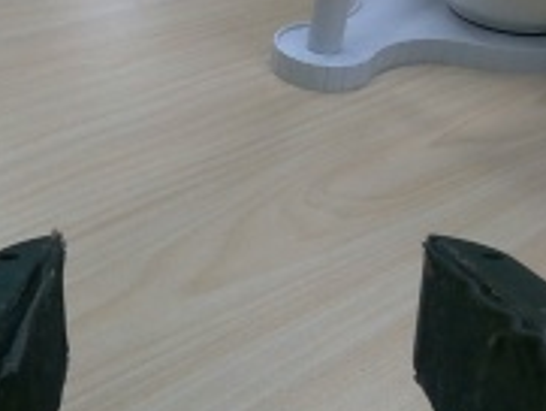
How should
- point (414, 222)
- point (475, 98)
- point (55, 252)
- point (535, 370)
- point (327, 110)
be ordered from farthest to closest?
point (475, 98) → point (327, 110) → point (414, 222) → point (55, 252) → point (535, 370)

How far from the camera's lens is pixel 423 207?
29.6 centimetres

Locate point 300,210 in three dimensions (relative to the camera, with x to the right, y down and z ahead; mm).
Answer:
(11, 2, 284)

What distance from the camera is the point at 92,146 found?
0.992 feet

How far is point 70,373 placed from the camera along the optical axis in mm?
205

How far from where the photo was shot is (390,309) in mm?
245

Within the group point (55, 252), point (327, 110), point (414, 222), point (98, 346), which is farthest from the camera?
point (327, 110)

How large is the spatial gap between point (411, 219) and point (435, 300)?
192 millimetres

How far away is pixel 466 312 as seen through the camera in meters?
0.09

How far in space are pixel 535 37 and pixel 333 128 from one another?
157 millimetres

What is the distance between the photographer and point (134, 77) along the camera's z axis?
1.173 feet

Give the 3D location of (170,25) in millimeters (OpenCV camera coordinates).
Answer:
(-65, -112, 410)

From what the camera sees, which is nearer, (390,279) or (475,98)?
(390,279)

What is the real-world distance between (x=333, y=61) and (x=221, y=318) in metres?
0.18

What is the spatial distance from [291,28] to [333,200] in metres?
0.14

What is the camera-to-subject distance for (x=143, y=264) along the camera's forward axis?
0.25 metres

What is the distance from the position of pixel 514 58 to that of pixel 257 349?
0.865 ft

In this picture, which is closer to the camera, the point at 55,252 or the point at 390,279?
the point at 55,252

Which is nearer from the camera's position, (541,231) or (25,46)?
(541,231)

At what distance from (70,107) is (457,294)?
0.900ft

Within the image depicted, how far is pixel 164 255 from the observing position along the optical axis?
253mm

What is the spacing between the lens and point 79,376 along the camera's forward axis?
0.673ft

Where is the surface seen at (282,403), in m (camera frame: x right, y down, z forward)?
(0.002, 0.063, 0.208)
